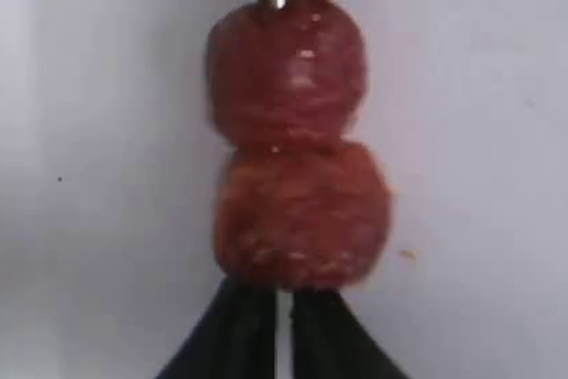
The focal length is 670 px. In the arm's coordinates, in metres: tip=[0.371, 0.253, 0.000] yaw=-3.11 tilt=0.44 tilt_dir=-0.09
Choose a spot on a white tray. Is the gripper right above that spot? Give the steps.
White tray: at (533, 14)
Going straight down, the gripper lands at: (311, 285)
Error right in the image ≈ 0.034 m
Error up in the image ≈ 0.056 m
Image right, in the arm's axes = (cos(yaw), sin(yaw)) = (cos(-3.11), sin(-3.11)) = (-1.000, -0.032)
Image up, in the arm's axes = (-sin(yaw), cos(yaw)) = (0.032, -1.000)
Move = error right * image right + error up * image up = 0.034 * (-1.000, -0.032) + 0.056 * (0.032, -1.000) = (-0.032, -0.057) m
Target = tip + move = (0.371, 0.253) + (-0.032, -0.057) = (0.339, 0.196) m
Length of the move = sqrt((-0.032)^2 + (-0.057)^2) = 0.065 m
Lined up (within 0.02 m)? 0.065 >= 0.02, so no
